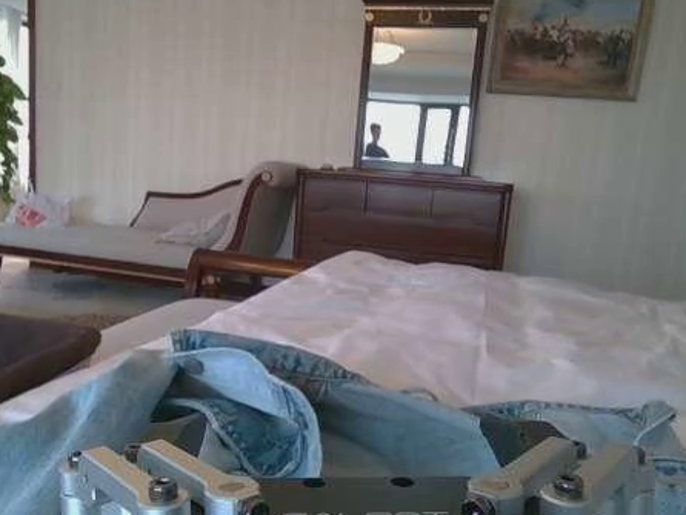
Q1. Ranking the surface at <89, 102> and the jacket seen at <280, 409> by distance from the camera, which comes out farther?
A1. the surface at <89, 102>

Q2. What distance separates the surface at <323, 202> from the camera?
A2. about 3.40m

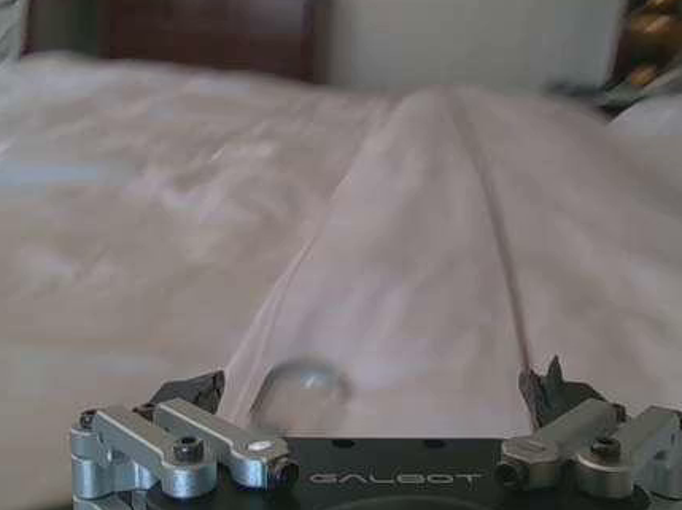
Q3. Ranking the surface at <606, 270> and the silver hook seen at <304, 380> by distance from the camera, which comes out farther?
A3. the surface at <606, 270>

Q4. What distance separates the surface at <282, 153> from the camera?
A4. about 0.94m

